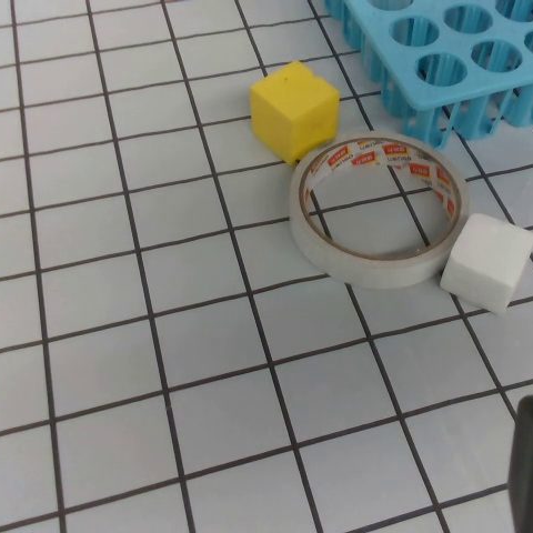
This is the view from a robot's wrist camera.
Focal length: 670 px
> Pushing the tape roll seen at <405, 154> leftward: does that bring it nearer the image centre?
yes
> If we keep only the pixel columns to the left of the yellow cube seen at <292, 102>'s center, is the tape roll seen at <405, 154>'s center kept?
no
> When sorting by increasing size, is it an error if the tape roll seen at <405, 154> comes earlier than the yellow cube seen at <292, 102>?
yes
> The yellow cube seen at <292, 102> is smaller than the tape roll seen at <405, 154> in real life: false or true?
true
